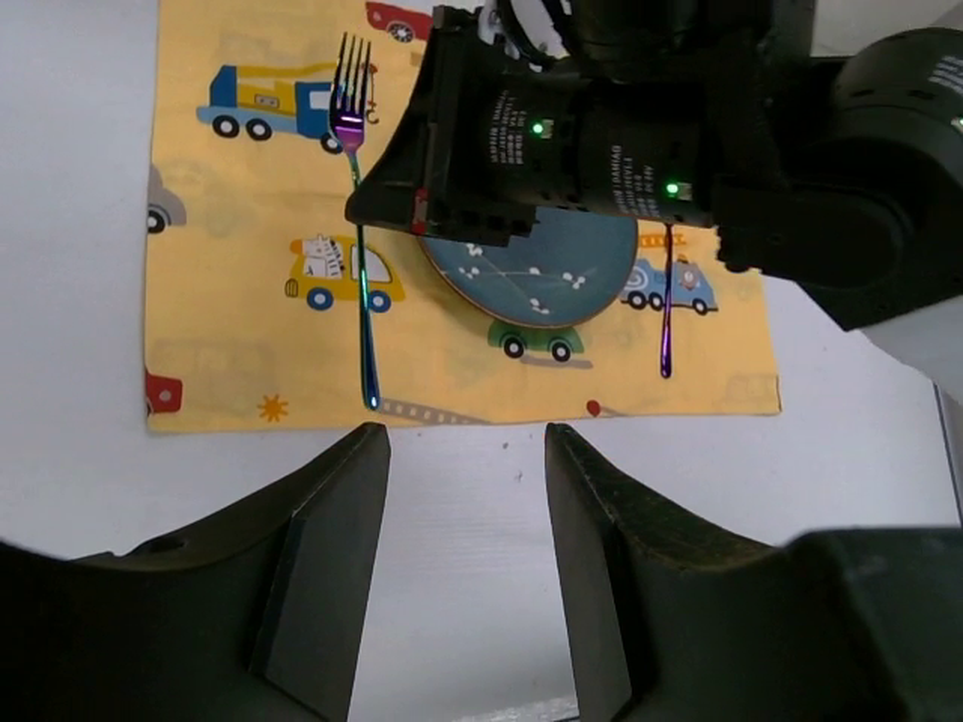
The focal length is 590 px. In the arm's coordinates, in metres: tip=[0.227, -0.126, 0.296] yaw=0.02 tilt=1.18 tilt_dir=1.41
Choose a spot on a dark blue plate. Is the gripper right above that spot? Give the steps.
Dark blue plate: at (552, 279)
Going straight down, the gripper lands at: (318, 492)
Error right in the picture ≈ 0.181 m
Error up in the picture ≈ 0.178 m
Picture right, in the arm's axes = (cos(yaw), sin(yaw)) = (cos(0.02), sin(0.02)) = (1.000, 0.020)
Picture up, in the arm's axes = (-sin(yaw), cos(yaw)) = (-0.020, 1.000)
Move = error right × picture right + error up × picture up = 0.181 × (1.000, 0.020) + 0.178 × (-0.020, 1.000) = (0.177, 0.182) m
New position = tip + move = (0.227, -0.126) + (0.177, 0.182) = (0.404, 0.056) m
Distance to move = √(0.177² + 0.182²) = 0.254 m
Lined up (within 0.02 m)? 0.254 ≥ 0.02, so no
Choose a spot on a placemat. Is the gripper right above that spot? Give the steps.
Placemat: at (249, 346)
Going straight down, the gripper lands at: (318, 492)
Error right in the picture ≈ -0.053 m
Error up in the picture ≈ 0.097 m
Picture right, in the arm's axes = (cos(yaw), sin(yaw)) = (cos(0.02), sin(0.02)) = (1.000, 0.020)
Picture up, in the arm's axes = (-sin(yaw), cos(yaw)) = (-0.020, 1.000)
Move = error right × picture right + error up × picture up = -0.053 × (1.000, 0.020) + 0.097 × (-0.020, 1.000) = (-0.055, 0.096) m
New position = tip + move = (0.227, -0.126) + (-0.055, 0.096) = (0.172, -0.030) m
Distance to move = √((-0.055)² + 0.096²) = 0.111 m
Lined up (within 0.02 m)? 0.111 ≥ 0.02, so no
